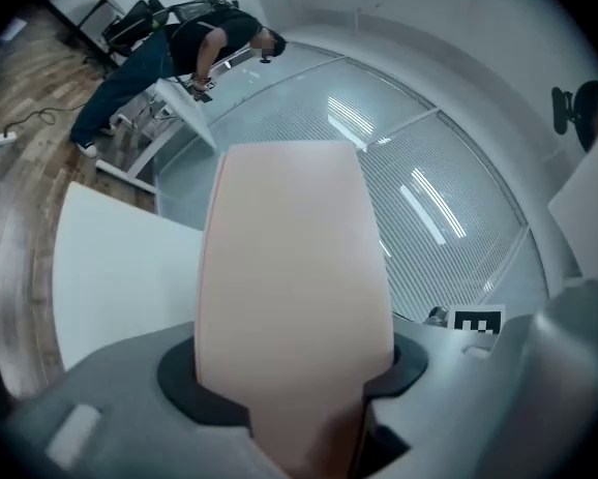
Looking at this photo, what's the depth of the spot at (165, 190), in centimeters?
Roughly 109.0 centimeters.
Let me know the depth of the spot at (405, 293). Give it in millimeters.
About 654 millimeters from the camera.
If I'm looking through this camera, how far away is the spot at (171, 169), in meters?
It's about 1.131 meters away.
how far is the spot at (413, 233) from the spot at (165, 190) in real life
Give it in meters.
1.857 meters
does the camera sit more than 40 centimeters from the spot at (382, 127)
Yes.
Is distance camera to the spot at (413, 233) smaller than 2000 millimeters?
Yes.
